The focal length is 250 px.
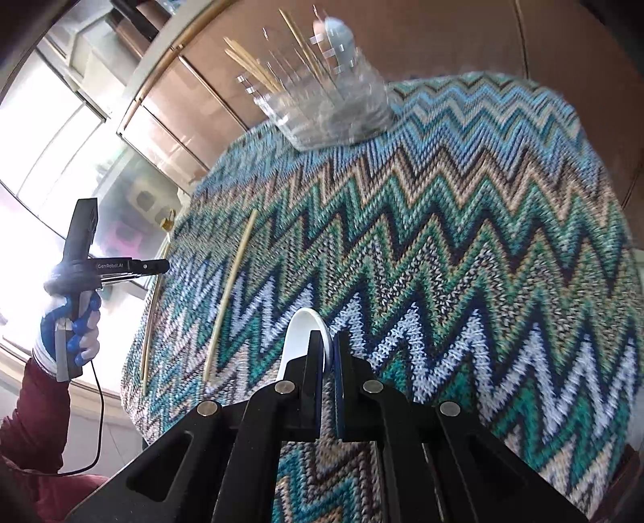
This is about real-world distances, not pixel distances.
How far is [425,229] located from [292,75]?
194 mm

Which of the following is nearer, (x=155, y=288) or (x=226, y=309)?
(x=226, y=309)

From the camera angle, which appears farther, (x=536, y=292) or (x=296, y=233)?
(x=296, y=233)

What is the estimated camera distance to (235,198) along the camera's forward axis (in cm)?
32.2

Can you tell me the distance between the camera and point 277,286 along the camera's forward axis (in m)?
0.207

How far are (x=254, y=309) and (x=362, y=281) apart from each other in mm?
98

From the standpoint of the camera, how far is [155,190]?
1.738 metres

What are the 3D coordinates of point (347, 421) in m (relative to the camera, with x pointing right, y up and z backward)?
(0.006, -0.044, -0.065)

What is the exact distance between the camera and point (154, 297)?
321 millimetres

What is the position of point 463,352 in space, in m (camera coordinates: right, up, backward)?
(0.076, -0.044, -0.120)

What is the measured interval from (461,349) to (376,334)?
5.4 cm

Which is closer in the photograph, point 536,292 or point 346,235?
point 536,292

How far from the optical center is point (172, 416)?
198 millimetres

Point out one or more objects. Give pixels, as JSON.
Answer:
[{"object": "clear plastic holder", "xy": [322, 105]}, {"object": "white ceramic spoon", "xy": [300, 334]}]

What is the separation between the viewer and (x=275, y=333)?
0.610ft

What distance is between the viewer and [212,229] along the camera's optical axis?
1.036 feet

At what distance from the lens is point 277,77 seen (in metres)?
0.189

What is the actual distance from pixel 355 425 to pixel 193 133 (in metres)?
0.727
